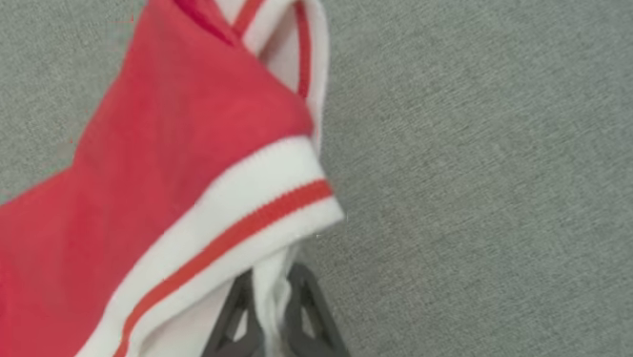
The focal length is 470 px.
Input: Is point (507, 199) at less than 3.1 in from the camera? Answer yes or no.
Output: no
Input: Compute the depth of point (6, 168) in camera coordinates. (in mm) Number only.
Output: 202
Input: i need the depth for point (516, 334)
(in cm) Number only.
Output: 18.5
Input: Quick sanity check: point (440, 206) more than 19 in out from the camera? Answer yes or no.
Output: no
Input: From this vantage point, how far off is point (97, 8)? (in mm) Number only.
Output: 217
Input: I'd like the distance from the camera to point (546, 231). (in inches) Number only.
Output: 7.5
